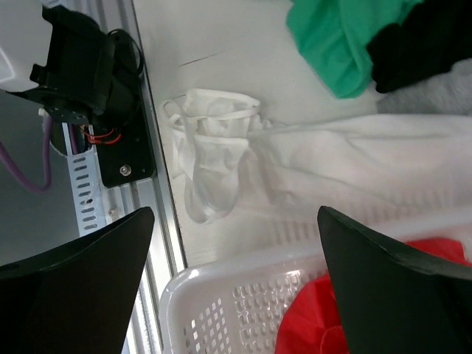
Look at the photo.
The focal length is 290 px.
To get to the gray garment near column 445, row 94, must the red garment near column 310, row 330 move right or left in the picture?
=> right
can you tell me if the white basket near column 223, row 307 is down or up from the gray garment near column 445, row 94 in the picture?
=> down
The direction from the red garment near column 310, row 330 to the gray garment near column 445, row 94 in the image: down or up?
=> up
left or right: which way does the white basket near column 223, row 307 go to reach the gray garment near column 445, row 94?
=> right
